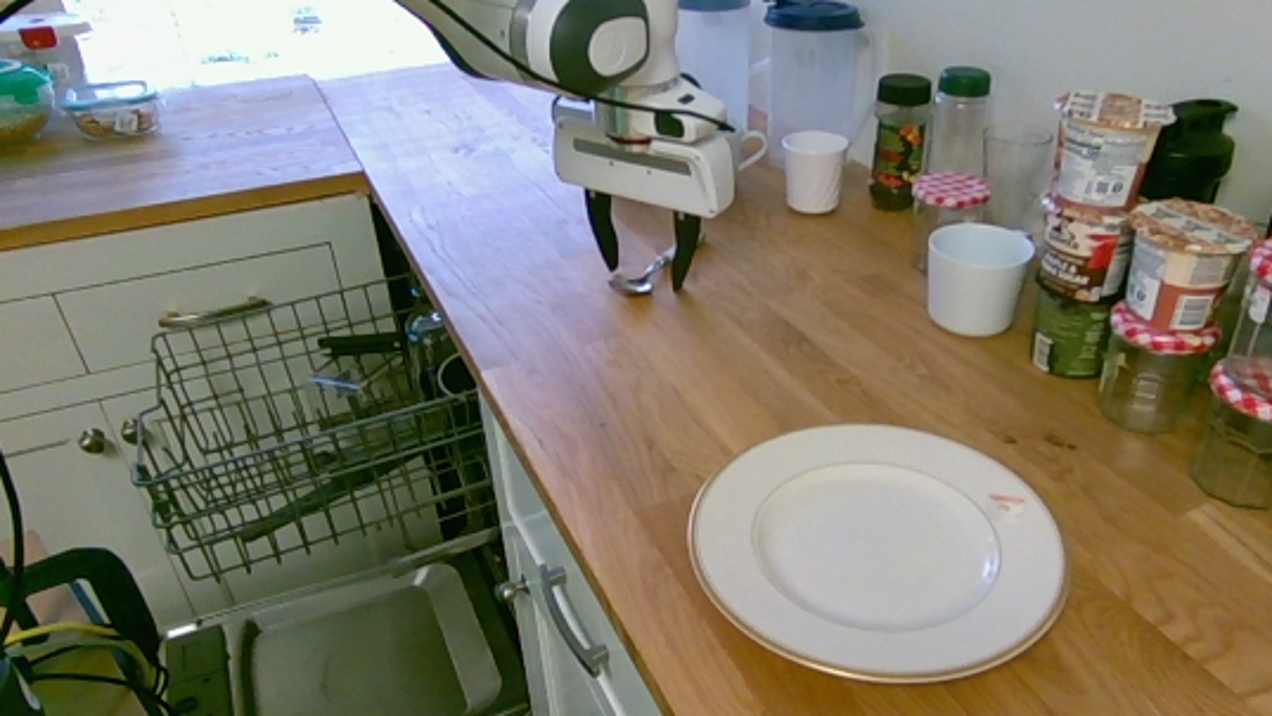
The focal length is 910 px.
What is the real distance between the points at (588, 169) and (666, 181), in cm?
9.7
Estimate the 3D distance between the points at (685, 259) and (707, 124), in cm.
15.4
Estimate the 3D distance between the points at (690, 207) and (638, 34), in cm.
17.7
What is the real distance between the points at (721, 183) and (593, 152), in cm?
14.7
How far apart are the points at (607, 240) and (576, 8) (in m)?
0.30
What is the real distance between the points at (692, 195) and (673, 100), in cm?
9.0
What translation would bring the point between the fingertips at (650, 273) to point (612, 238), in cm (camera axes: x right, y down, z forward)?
-4.0, -3.7, -1.1
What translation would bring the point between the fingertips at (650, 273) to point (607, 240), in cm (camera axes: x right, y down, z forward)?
-4.5, -3.5, -0.9
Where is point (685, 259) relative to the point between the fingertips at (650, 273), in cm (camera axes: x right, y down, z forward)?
4.1, -0.9, -4.8
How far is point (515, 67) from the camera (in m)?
0.77
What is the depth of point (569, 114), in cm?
91.8
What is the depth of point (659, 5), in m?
0.80
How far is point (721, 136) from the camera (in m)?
0.87
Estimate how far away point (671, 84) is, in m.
0.85
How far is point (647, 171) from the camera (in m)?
0.90
